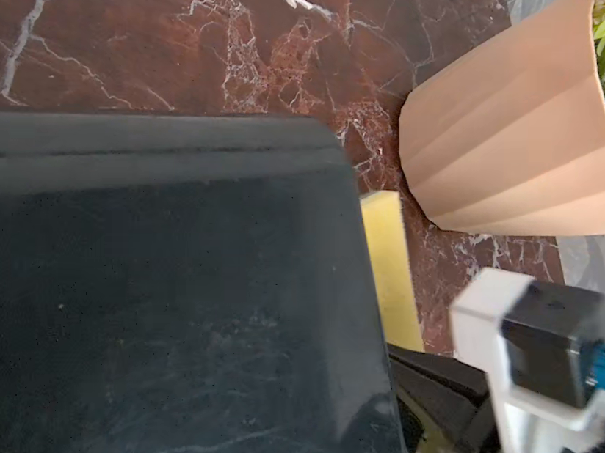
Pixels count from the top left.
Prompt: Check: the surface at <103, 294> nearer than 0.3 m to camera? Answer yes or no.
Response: yes

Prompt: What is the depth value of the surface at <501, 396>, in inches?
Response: Approximately 8.3 in.

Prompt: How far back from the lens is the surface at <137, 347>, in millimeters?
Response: Roughly 117 mm from the viewpoint.

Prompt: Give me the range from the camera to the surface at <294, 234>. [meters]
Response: Around 0.159 m.

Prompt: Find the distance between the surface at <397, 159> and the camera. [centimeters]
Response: That's 52.5 cm.

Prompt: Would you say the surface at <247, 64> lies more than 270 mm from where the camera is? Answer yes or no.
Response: yes

